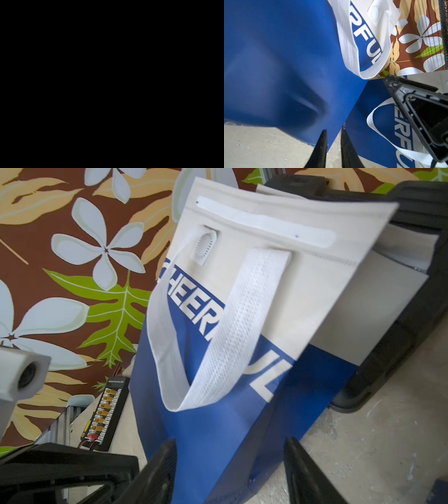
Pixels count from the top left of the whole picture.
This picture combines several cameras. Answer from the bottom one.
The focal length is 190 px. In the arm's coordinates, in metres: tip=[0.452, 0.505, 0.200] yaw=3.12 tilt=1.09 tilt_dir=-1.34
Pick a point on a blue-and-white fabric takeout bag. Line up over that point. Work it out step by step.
Blue-and-white fabric takeout bag: pixel (311, 287)
Where the gripper would land: (293, 465)
Gap right in the image ≈ 0.053 m
Gap up in the image ≈ 0.070 m
Image right, in the arm's axes = (cos(yaw), sin(yaw)) = (cos(3.12), sin(3.12)) = (-1.000, 0.022)
Image up, in the arm's axes = (-sin(yaw), cos(yaw)) = (-0.022, -1.000)
Move = gap right × image right + gap up × image up = 0.053 × (-1.000, 0.022) + 0.070 × (-0.022, -1.000) = (-0.055, -0.069) m
New position = tip + move = (0.452, 0.505) + (-0.055, -0.069) = (0.397, 0.436) m
Length of the move = √((-0.055)² + (-0.069)²) = 0.088 m
Lined up before the move (within 0.02 m)? 0.088 ≥ 0.02, so no
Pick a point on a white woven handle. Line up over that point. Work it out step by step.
White woven handle: pixel (252, 311)
Where the gripper would land: (293, 465)
Gap right in the image ≈ 0.021 m (measured parallel to the ground, though from here the point appears left of the landing spot)
Gap up in the image ≈ 0.064 m
Image right, in the arm's axes = (cos(yaw), sin(yaw)) = (cos(3.12), sin(3.12)) = (-1.000, 0.022)
Image up, in the arm's axes = (-sin(yaw), cos(yaw)) = (-0.022, -1.000)
Move = gap right × image right + gap up × image up = 0.021 × (-1.000, 0.022) + 0.064 × (-0.022, -1.000) = (-0.022, -0.064) m
New position = tip + move = (0.452, 0.505) + (-0.022, -0.064) = (0.430, 0.441) m
Length of the move = √((-0.022)² + (-0.064)²) = 0.068 m
Lined up before the move (within 0.02 m)? 0.068 ≥ 0.02, so no
